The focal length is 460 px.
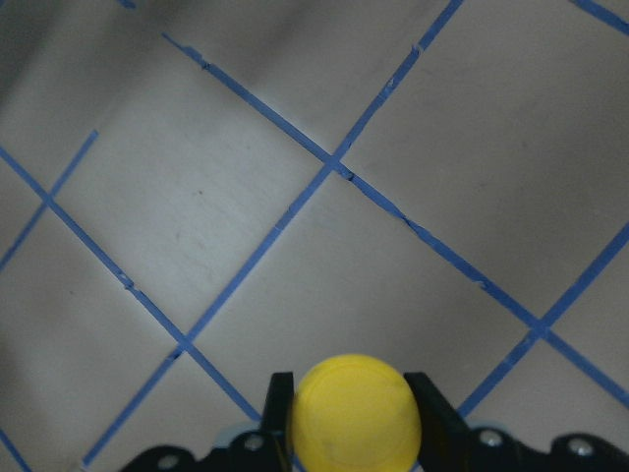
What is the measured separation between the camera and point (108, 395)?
0.50 metres

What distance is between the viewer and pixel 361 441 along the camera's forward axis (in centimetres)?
13.3

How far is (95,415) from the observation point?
50.7 centimetres

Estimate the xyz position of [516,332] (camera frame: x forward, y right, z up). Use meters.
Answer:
(0.395, 0.173, -0.084)

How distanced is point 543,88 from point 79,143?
49.6cm

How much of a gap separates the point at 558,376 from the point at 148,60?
52.0cm

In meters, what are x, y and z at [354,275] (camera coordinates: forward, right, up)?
(0.436, 0.036, -0.038)

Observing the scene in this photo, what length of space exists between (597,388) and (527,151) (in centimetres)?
20.7

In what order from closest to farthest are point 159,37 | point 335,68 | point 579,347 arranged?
point 579,347 → point 335,68 → point 159,37

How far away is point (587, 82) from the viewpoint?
0.39m

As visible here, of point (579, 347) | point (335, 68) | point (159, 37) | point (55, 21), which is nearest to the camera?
point (579, 347)

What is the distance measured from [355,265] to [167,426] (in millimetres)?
263

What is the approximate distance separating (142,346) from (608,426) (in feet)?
1.47

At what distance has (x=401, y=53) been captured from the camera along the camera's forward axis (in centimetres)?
43.6

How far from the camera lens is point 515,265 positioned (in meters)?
0.40

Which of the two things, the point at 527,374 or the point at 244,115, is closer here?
the point at 527,374

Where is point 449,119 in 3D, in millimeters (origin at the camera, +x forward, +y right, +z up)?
(420, 122, 107)

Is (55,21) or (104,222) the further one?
(55,21)

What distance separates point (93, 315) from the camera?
0.52 metres

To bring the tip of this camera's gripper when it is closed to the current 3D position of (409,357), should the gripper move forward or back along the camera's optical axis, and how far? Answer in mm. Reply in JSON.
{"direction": "forward", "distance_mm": 258}

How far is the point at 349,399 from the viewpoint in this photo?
139 millimetres

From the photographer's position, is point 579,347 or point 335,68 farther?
point 335,68

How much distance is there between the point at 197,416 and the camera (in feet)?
1.55

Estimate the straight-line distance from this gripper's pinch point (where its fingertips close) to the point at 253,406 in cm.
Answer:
32.6

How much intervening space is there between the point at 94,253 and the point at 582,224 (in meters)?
0.50

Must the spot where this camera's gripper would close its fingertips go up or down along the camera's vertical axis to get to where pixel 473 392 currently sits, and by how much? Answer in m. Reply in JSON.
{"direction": "down", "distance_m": 0.080}

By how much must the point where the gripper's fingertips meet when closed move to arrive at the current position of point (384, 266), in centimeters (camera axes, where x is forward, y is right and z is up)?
(26.9, 5.2, 2.9)
